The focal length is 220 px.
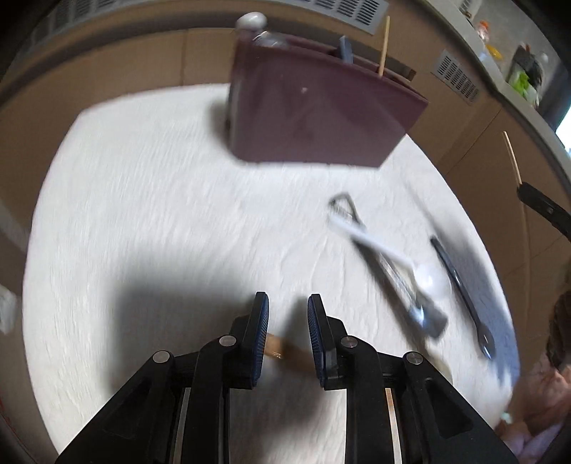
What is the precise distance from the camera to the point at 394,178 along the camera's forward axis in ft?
0.787

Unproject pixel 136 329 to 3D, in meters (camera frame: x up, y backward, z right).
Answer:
(-0.051, -0.097, -0.086)

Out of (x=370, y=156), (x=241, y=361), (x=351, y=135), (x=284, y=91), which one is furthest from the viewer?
(x=370, y=156)

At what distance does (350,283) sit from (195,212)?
4.77 inches

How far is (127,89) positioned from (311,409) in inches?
16.13

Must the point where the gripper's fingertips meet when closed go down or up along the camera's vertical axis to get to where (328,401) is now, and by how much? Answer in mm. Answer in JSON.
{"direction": "down", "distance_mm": 63}

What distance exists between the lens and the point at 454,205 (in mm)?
271

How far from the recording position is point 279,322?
0.125 m

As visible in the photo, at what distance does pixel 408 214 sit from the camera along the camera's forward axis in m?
0.213

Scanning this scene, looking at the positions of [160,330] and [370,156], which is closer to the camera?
[160,330]

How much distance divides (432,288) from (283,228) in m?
0.152

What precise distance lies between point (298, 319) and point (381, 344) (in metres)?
0.065

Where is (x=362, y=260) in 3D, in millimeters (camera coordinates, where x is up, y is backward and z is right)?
(-15, -164, 59)

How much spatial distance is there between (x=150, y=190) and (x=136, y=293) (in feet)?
0.261

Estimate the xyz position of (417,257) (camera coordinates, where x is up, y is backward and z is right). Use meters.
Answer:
(-0.016, -0.185, 0.126)

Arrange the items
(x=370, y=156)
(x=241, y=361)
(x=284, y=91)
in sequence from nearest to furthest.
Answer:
1. (x=241, y=361)
2. (x=284, y=91)
3. (x=370, y=156)

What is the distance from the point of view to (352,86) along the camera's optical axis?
0.411 ft

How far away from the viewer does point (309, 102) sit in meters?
0.134

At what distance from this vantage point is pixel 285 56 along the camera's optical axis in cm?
9.7

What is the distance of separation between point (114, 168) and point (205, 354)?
0.177 metres

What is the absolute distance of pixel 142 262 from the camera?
117 mm

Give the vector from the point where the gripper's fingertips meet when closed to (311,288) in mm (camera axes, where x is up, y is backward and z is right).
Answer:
(4, -10, 17)

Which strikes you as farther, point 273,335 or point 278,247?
point 278,247

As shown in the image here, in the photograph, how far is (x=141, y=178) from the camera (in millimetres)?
144

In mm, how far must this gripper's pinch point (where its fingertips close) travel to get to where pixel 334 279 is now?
39

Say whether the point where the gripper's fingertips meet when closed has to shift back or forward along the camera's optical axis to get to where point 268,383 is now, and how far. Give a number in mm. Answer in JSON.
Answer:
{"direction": "back", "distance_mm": 26}

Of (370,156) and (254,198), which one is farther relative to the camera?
(370,156)
